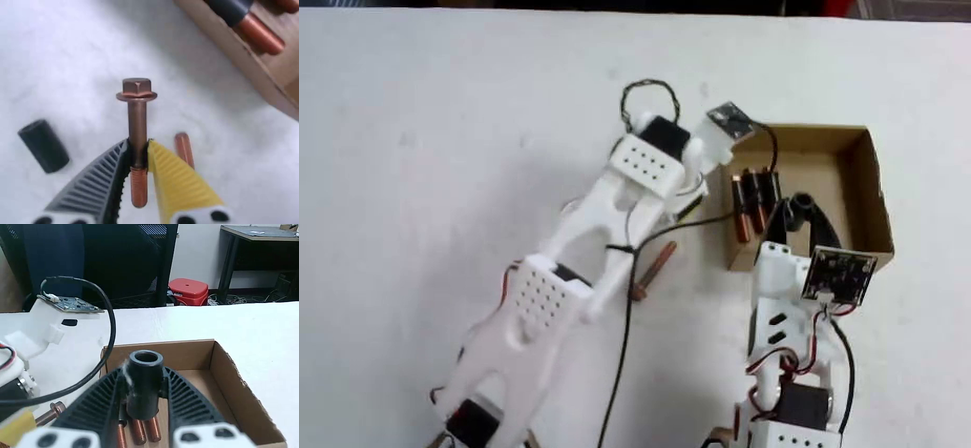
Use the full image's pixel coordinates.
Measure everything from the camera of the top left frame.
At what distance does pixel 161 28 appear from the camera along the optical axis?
12.5 centimetres

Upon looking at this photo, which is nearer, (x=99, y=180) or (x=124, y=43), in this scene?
(x=99, y=180)

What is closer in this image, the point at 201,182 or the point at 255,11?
the point at 201,182

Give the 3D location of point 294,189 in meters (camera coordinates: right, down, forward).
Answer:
(0.109, 0.058, 0.159)

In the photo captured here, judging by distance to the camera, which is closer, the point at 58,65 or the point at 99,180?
the point at 99,180

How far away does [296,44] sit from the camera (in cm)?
12.6

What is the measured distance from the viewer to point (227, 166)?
0.154m

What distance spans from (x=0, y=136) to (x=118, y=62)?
0.102m

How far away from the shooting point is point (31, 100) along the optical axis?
0.467 ft

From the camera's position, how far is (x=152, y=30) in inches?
4.96

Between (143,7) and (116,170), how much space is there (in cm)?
9.1

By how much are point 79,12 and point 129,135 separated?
0.256ft

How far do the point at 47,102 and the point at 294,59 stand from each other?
6.28 inches

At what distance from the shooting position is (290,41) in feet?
0.411

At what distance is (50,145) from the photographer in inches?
5.38

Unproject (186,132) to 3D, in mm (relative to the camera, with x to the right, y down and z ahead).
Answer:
(26, 14, 146)

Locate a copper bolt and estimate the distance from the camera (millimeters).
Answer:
(136,109), 108 millimeters

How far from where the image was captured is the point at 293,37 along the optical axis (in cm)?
12.5
